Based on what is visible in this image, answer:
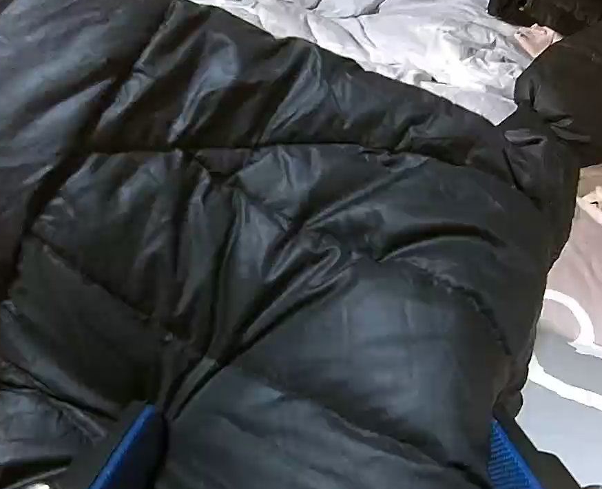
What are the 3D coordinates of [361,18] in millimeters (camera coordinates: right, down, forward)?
(118, -464, 771)

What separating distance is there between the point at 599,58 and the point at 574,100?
94 millimetres

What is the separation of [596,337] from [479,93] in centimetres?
43.7

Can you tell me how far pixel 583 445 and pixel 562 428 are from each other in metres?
0.017

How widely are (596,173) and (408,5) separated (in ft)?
1.631

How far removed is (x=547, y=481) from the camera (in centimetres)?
6.6

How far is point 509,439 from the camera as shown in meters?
0.084

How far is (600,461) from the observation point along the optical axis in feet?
0.542

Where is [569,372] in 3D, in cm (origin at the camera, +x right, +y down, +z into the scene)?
(17.1, 7.8, 22.2)

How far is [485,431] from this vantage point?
3.58 inches

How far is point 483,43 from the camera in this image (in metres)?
0.608

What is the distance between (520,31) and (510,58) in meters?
0.089

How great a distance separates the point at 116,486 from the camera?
0.074 m

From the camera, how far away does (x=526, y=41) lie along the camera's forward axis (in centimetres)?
60.2

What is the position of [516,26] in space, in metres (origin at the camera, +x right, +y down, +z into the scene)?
(0.377, -0.405, 0.620)

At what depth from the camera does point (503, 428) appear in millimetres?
89

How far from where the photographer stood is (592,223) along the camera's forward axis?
0.434m
